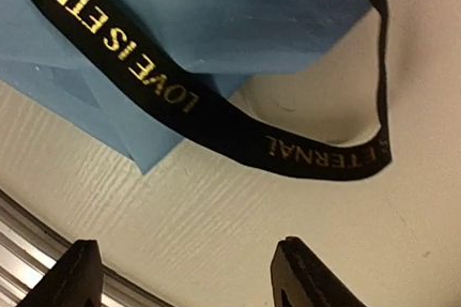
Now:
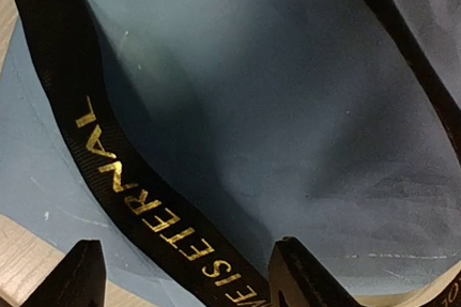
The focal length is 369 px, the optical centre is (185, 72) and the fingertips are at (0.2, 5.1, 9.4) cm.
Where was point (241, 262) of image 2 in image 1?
[135, 30]
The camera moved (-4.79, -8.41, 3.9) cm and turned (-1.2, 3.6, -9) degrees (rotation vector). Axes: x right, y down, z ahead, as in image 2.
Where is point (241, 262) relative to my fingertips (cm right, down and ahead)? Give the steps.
Match in image 1: (135, 30)
Lens distortion: too large to triangulate
Estimated depth ~ 10.3 cm
Right of the camera ~ 1.7 cm
Down from the camera ~ 5.9 cm
Offset = (right, down, depth) - fingertips = (1.7, 5.9, 10.3) - (0.2, 5.1, 9.4) = (1.5, 0.8, 0.9) cm
Between the fingers? maybe
